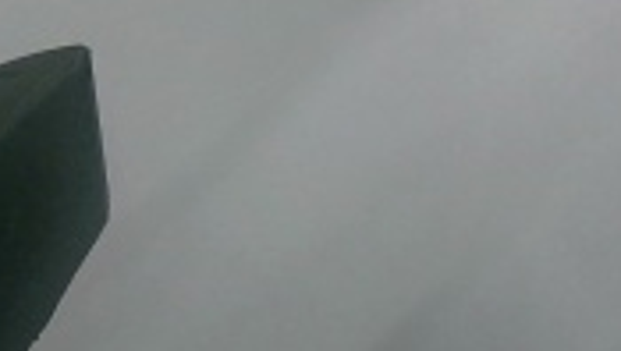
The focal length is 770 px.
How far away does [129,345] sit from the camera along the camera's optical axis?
14.8cm

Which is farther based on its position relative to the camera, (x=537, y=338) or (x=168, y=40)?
(x=168, y=40)

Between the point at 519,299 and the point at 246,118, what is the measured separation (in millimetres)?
71

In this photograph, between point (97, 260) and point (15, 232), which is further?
point (97, 260)

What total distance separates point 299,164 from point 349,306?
0.112 ft

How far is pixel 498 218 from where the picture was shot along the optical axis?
15.1 cm

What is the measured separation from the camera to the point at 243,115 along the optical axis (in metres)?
0.174

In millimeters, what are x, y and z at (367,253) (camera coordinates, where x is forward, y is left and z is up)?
(151, -11, -15)

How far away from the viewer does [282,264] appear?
0.153m

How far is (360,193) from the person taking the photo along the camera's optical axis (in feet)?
0.521

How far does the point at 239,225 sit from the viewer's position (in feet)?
0.520

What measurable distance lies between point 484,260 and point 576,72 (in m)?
0.052

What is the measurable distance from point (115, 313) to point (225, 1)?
8.4 cm

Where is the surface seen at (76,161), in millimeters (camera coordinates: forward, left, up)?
(97, 28, 2)

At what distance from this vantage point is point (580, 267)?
0.469ft

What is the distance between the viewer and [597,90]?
0.165 meters

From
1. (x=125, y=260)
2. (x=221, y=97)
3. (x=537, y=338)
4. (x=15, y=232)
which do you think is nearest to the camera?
(x=15, y=232)

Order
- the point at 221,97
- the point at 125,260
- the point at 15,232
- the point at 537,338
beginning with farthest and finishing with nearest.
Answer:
1. the point at 221,97
2. the point at 125,260
3. the point at 537,338
4. the point at 15,232

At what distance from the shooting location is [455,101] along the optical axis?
0.168 m

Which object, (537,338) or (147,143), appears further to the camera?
(147,143)

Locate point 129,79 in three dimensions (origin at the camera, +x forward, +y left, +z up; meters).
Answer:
(0.185, 0.042, 0.023)

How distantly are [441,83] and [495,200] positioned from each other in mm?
33
